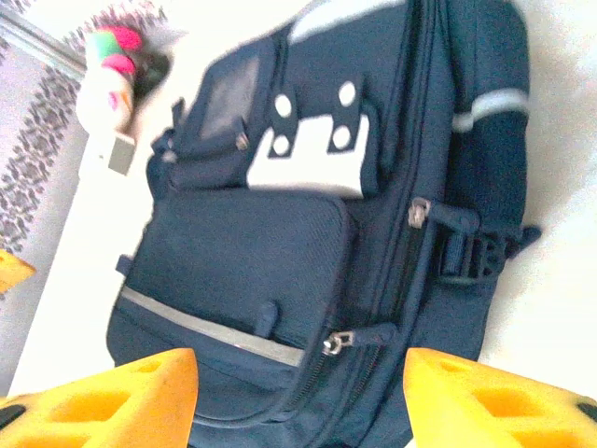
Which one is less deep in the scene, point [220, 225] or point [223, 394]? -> Point [223, 394]
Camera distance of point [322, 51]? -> 30.1 centimetres
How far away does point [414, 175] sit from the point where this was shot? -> 23.2 centimetres
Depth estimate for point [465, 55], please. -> 23.9 centimetres
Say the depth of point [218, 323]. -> 24.5 centimetres
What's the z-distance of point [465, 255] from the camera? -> 21.6 centimetres
